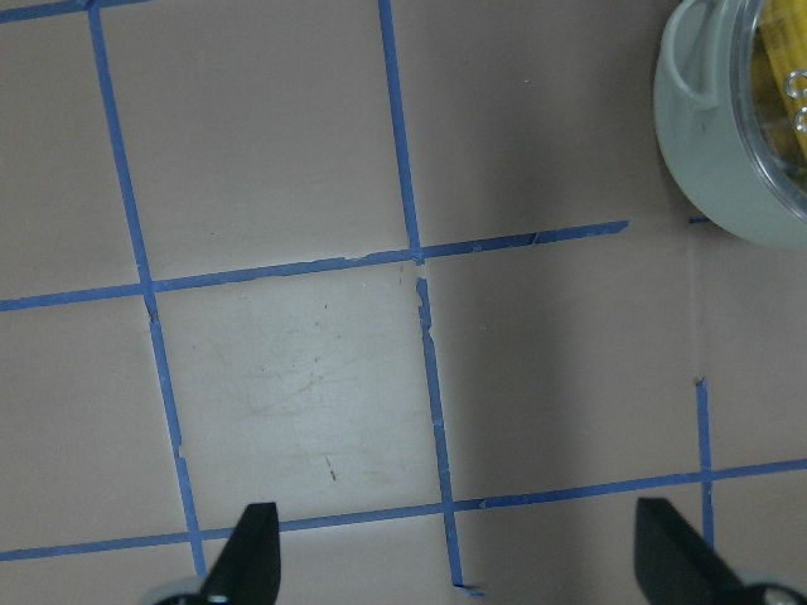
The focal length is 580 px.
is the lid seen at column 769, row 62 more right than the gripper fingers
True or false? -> true
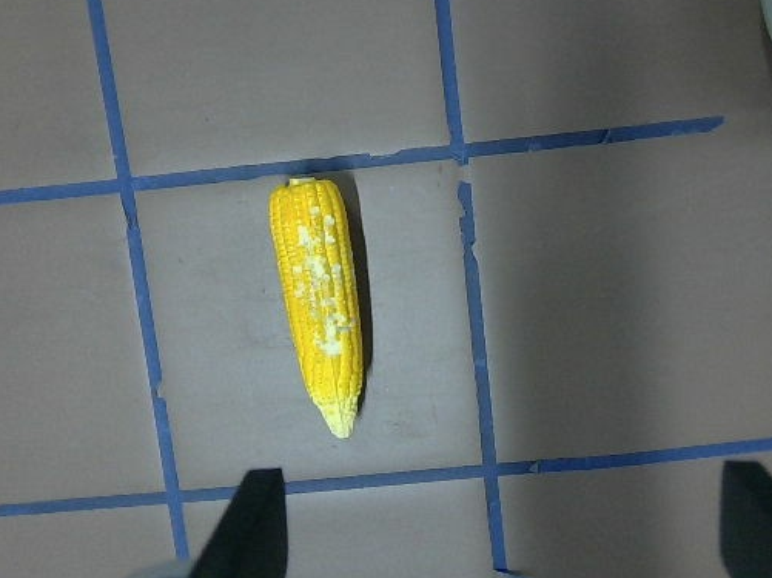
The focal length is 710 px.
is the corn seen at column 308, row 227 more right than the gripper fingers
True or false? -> false
